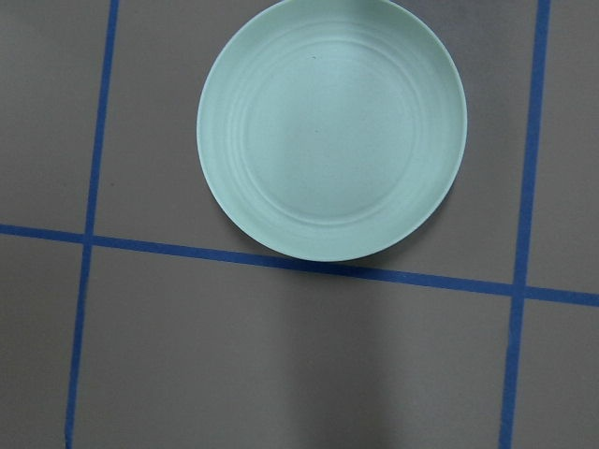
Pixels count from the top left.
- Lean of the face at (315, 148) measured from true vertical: 88°
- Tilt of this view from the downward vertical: 11°
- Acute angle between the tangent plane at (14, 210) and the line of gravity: 90°
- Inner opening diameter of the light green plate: 9 in
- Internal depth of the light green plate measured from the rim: 1 in
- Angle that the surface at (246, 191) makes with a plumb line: 63°
